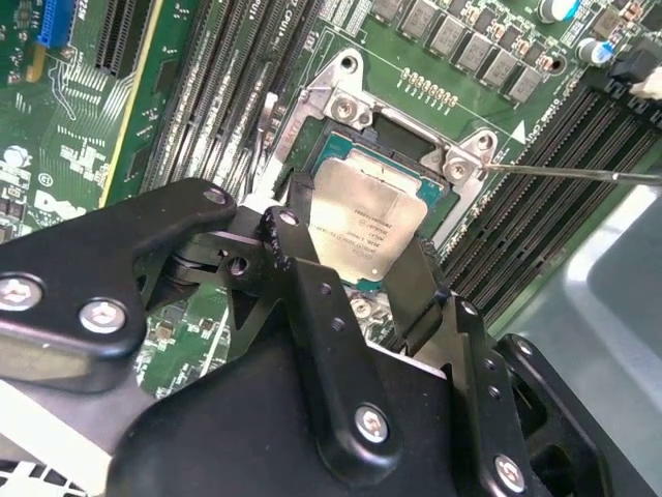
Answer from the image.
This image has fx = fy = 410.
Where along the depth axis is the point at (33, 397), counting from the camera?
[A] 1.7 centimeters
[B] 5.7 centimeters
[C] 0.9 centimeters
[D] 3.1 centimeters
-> B
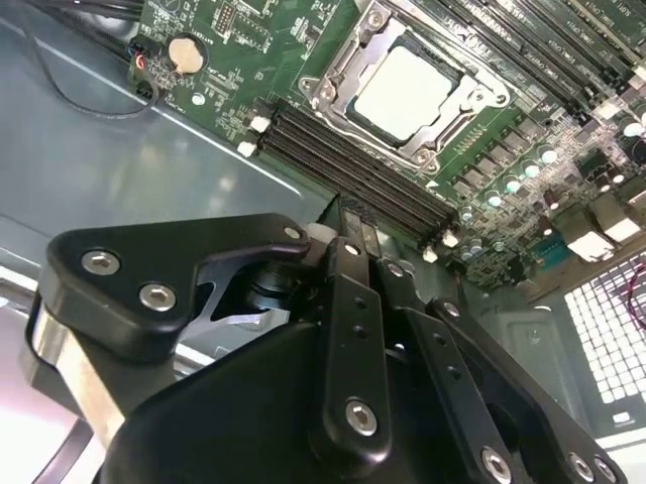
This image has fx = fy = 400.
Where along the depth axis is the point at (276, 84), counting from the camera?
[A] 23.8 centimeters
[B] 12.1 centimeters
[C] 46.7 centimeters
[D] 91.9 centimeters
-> A
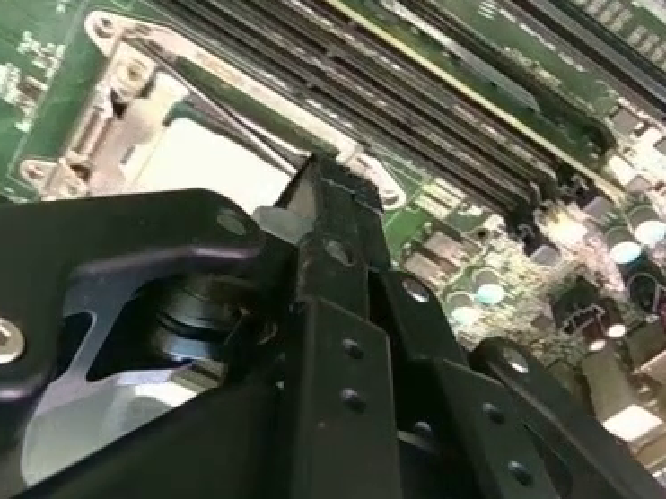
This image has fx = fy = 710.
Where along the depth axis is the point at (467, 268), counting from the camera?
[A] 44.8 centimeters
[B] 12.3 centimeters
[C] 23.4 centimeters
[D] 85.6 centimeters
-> C
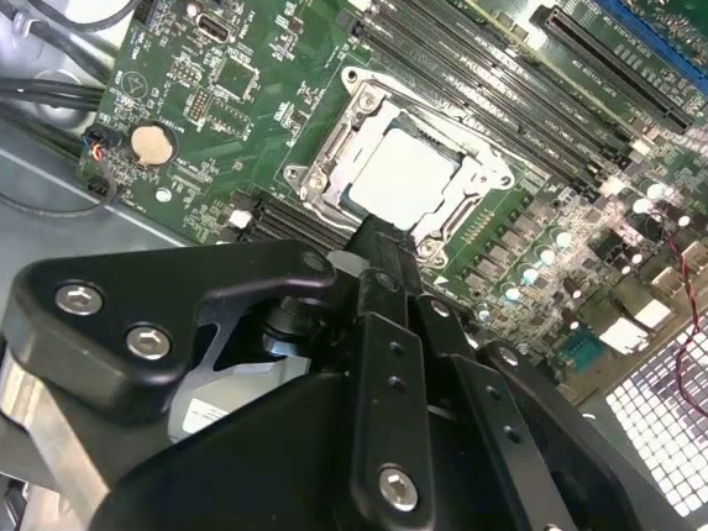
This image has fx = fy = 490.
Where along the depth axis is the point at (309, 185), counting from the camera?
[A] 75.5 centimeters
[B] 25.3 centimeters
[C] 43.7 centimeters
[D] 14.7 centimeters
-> B
